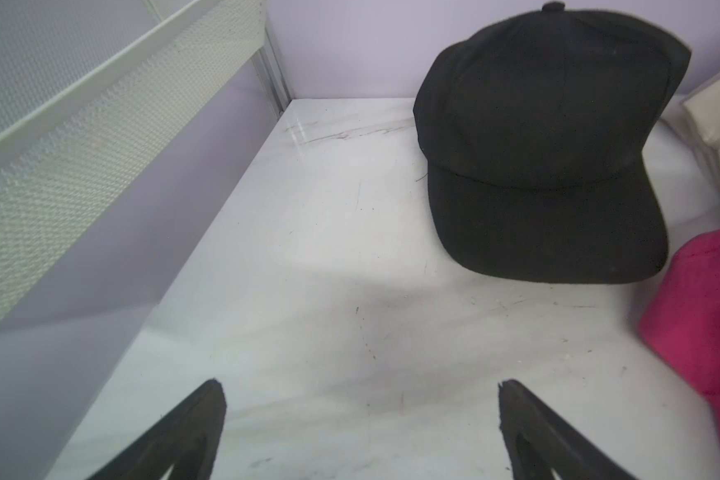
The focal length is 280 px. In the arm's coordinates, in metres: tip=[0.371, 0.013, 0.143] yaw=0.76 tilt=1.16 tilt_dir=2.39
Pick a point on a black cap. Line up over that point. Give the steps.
Black cap: at (543, 100)
Spot straight below the gripper: (388, 438)
Offset right in the image: about 0.130 m
Offset up in the image: about 0.177 m
Image right, in the arm's axes = (cos(yaw), sin(yaw)) = (cos(0.76), sin(0.76)) = (0.725, 0.689)
Image up, in the arm's axes = (-sin(yaw), cos(yaw)) = (-0.689, 0.725)
Move = offset right * image right + offset up * image up = 0.130 * (0.725, 0.689) + 0.177 * (-0.689, 0.725) = (-0.028, 0.218) m
Goal = tip + move = (0.371, 0.013) + (-0.028, 0.218) = (0.343, 0.231) m
Length of the move = sqrt((-0.028)^2 + 0.218^2) = 0.220 m
Already lined up (within 0.02 m)? 0.220 >= 0.02, so no
